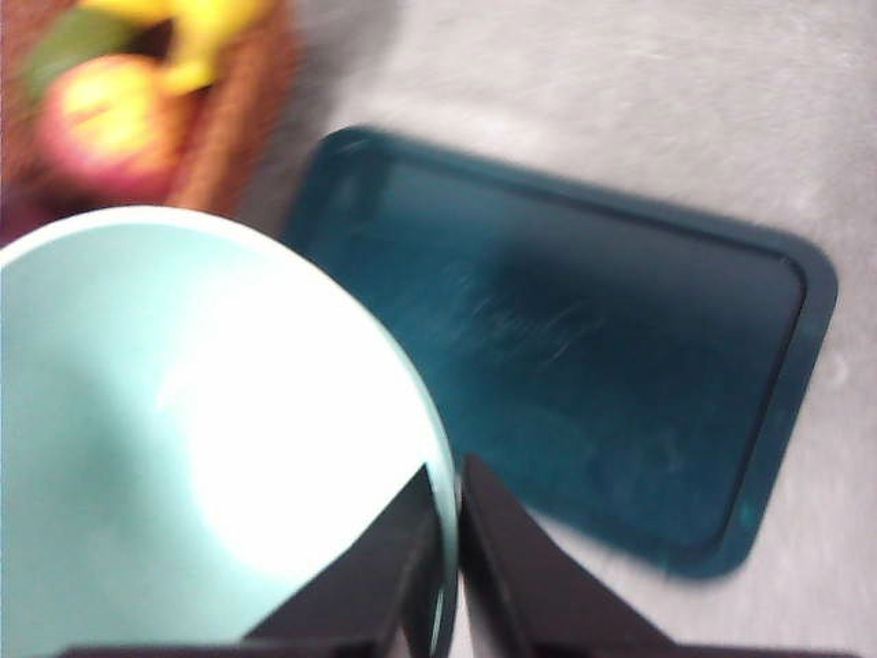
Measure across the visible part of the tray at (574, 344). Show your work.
Actual size: about 24.3 cm
Opposite edges: (317, 264), (793, 425)
Size in the image = sqrt((793 - 317)^2 + (425 - 264)^2) = 502 px
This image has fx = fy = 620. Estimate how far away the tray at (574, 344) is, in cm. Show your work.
Distance from the camera = focal length * actual size / size in the image = 620 * 24.3 / 502 = 30.0 cm
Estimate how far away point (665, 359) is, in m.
0.282
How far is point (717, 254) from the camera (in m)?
0.284
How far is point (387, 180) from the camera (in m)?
0.335
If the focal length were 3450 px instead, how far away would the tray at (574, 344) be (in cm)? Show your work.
Distance from the camera = focal length * actual size / size in the image = 3450 * 24.3 / 502 = 167.0 cm
